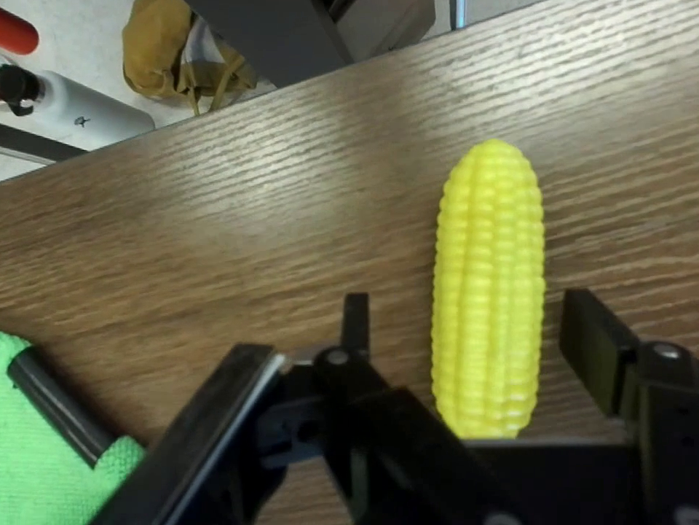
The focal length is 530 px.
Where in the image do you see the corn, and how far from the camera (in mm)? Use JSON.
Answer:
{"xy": [488, 284], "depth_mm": 168}

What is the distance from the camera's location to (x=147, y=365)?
22.2 cm

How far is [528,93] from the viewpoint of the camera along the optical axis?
0.611ft

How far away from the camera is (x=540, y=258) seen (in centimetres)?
17.2

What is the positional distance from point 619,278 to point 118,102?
0.877 metres

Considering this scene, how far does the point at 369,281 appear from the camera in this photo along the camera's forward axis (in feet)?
0.662

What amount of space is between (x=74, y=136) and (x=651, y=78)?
0.819m

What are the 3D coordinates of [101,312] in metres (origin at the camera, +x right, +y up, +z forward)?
(-0.101, -0.020, 0.225)

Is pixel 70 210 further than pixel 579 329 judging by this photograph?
Yes

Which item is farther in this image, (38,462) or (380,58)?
(38,462)

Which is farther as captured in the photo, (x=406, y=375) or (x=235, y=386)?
(x=406, y=375)

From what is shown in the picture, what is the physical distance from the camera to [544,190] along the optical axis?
0.187 metres

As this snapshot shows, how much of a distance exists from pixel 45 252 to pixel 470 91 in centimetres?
18.2

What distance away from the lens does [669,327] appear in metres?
0.181

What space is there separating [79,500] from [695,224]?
26.0 centimetres

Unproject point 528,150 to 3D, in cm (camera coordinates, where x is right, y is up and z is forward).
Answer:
(6.4, 4.0, 18.7)

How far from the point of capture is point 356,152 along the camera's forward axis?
200 millimetres

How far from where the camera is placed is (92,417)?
0.720 feet
